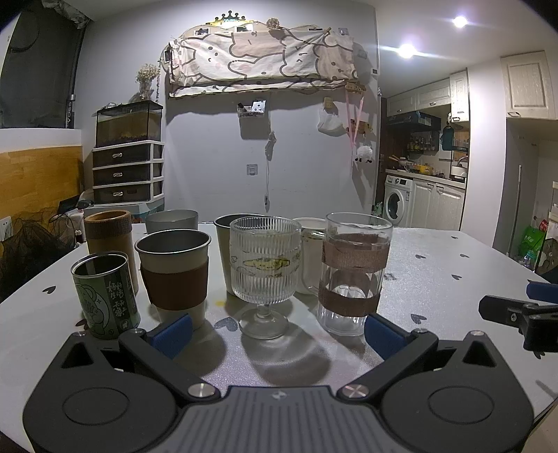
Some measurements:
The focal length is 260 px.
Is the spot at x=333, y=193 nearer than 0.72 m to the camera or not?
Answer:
nope
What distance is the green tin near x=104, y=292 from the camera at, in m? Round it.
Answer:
about 0.22 m
